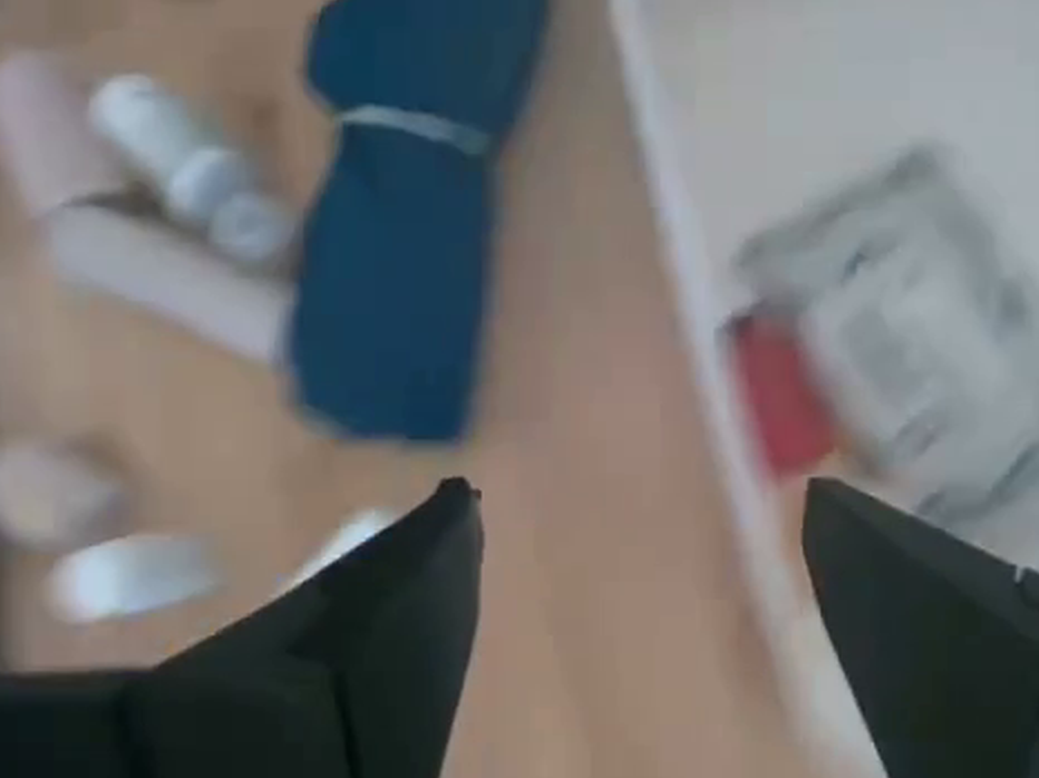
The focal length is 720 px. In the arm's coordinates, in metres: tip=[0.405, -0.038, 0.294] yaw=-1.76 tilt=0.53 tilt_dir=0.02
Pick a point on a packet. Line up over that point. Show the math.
Packet: pixel (919, 353)
Where the gripper would land: (671, 513)
Offset right in the image ~ 0.138 m
Offset up in the image ~ 0.087 m
Image right, in the arm's axes = (cos(yaw), sin(yaw)) = (cos(-1.76), sin(-1.76)) = (-0.188, -0.982)
Image up, in the arm's axes = (-sin(yaw), cos(yaw)) = (0.982, -0.188)
Move = offset right * image right + offset up * image up = 0.138 * (-0.188, -0.982) + 0.087 * (0.982, -0.188) = (0.059, -0.152) m
Target = tip + move = (0.405, -0.038) + (0.059, -0.152) = (0.464, -0.190) m
Distance to move = sqrt(0.059**2 + (-0.152)**2) = 0.163 m
Lined up already (within 0.02 m)? 0.163 >= 0.02, so no
